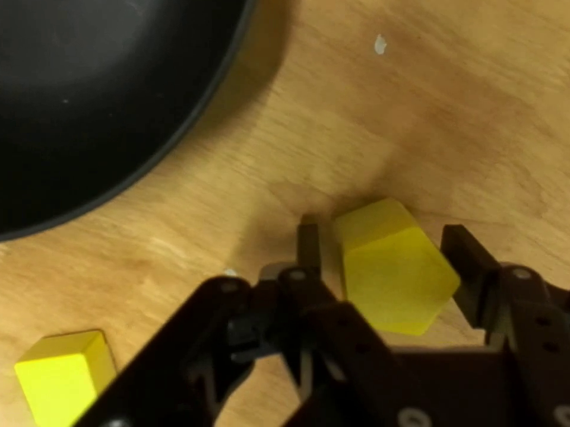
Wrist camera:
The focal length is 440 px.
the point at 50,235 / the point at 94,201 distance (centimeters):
8.9
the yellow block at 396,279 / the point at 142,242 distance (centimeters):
10.3
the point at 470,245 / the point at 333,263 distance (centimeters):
5.7
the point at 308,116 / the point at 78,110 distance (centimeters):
8.2
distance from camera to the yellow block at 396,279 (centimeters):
14.1
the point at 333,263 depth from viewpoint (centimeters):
18.0
